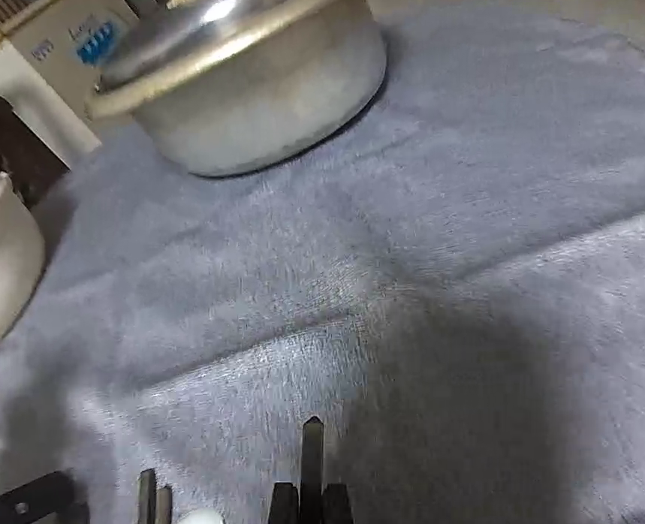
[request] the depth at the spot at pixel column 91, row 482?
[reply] 192 millimeters.
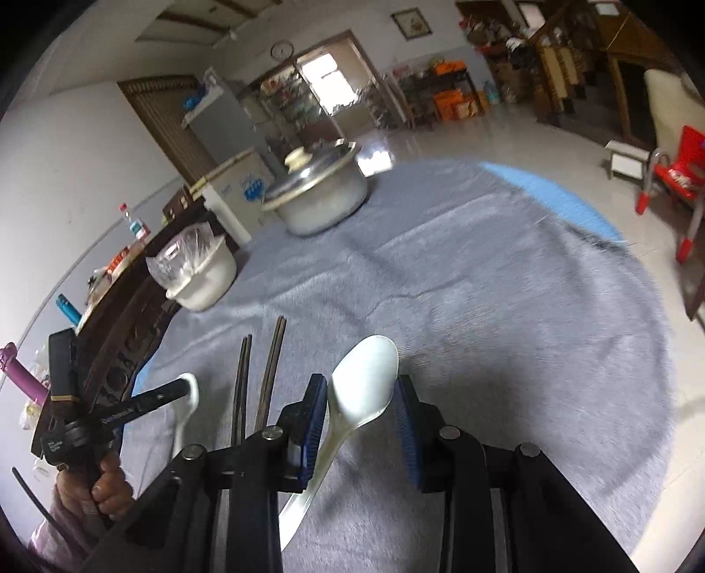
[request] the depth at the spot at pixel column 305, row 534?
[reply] 145 millimeters.
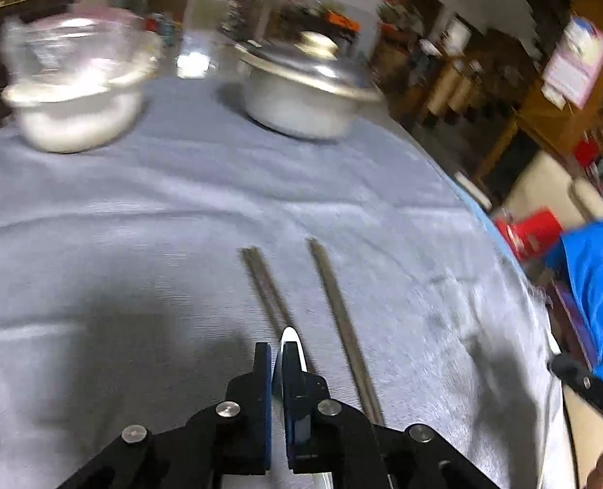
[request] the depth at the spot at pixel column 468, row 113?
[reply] 2850 millimeters.
